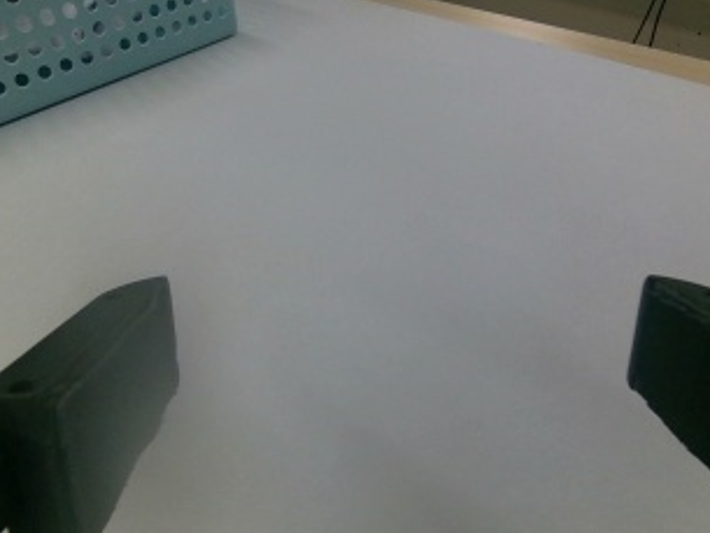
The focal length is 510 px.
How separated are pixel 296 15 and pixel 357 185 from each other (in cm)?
27.6

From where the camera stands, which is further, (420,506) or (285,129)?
(285,129)

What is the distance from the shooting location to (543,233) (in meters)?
0.238

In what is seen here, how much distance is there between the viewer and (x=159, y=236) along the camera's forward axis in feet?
0.799

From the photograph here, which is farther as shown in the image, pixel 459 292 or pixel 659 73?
pixel 659 73

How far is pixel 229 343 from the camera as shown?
0.197m

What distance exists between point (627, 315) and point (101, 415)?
19.7cm

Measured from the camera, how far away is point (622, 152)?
286 mm

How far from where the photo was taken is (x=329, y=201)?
0.851 ft

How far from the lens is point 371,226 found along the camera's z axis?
0.245m

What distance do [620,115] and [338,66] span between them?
19.8 cm

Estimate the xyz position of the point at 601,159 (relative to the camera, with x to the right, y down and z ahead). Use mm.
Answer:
(138, -60, 282)

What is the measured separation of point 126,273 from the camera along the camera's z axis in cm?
22.5

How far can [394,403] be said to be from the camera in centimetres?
17.7

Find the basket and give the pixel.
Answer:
(38, 57)

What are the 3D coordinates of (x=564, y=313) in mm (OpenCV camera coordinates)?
(84, 19, 204)

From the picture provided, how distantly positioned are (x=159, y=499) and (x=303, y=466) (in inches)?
1.76

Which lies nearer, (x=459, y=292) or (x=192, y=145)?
(x=459, y=292)
